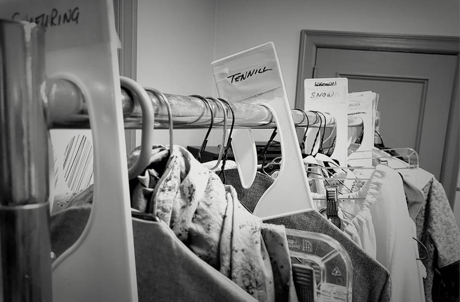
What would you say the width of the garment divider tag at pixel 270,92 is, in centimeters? It measures about 11.1 cm.
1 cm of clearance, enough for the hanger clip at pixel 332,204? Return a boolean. false
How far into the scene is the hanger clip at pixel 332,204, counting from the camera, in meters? 0.768 m.
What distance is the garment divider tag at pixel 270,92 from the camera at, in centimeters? Roughly 72.9 cm.
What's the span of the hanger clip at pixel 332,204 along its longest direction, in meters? Somewhere around 0.079 m.
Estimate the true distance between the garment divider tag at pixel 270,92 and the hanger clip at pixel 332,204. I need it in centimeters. I get 24.9 cm.
